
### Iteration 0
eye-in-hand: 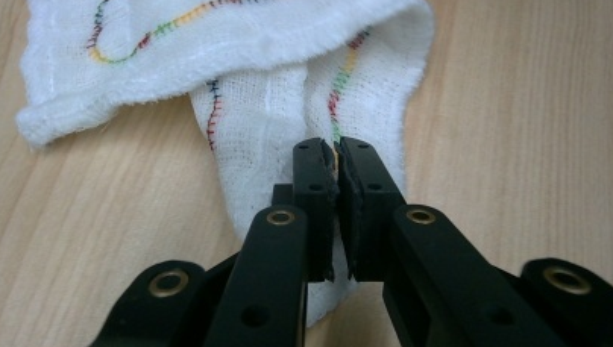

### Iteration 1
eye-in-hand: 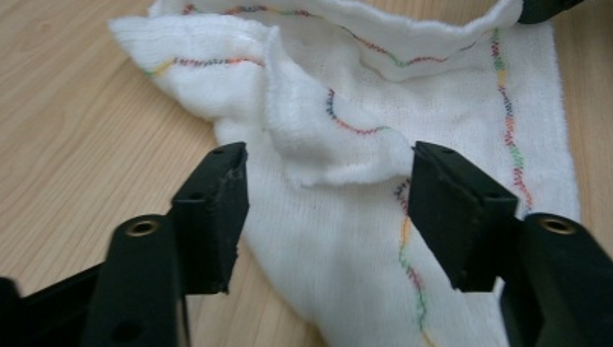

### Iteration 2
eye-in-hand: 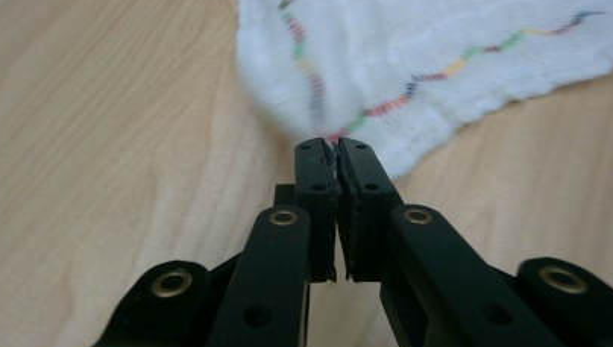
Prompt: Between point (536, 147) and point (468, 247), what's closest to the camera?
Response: point (468, 247)

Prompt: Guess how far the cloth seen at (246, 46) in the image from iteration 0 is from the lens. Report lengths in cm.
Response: 10

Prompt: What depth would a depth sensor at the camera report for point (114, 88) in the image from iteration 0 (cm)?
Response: 11

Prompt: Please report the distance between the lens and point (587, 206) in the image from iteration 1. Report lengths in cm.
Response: 15

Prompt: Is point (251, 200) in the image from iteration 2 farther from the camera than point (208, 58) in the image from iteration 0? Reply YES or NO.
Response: YES

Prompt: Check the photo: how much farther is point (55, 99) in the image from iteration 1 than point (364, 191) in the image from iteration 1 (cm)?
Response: 5

